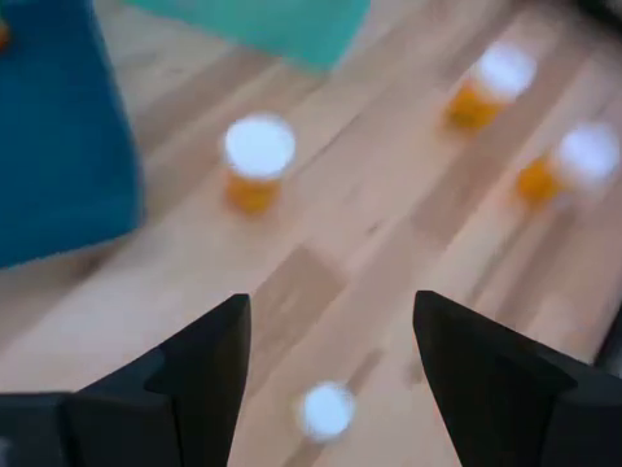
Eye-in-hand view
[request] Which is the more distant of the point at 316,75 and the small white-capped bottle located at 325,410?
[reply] point at 316,75
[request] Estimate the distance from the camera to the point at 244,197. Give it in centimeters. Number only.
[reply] 30.3
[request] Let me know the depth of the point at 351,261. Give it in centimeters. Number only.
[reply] 33.0
